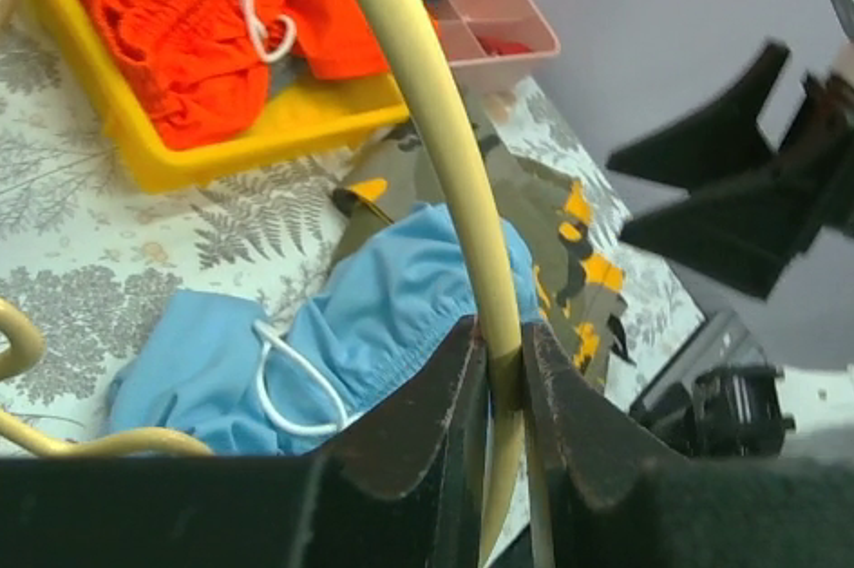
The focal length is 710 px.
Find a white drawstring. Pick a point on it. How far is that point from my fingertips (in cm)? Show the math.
Where the fingertips would meet: at (503, 331), depth ≈ 14.9 cm
White drawstring: at (261, 328), depth ≈ 46.3 cm
Forward = object depth - fingertip depth = 46.3 - 14.9 = 31.4 cm
Right of the fingertips ≈ -16.1 cm
Down from the fingertips ≈ 3.6 cm
Total distance = sqrt(forward^2 + right^2 + down^2) = sqrt(31.4^2 + (-16.1)^2 + 3.6^2) = 35.5 cm
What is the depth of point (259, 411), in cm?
45.1
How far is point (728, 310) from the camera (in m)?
0.92
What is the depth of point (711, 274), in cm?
36.0
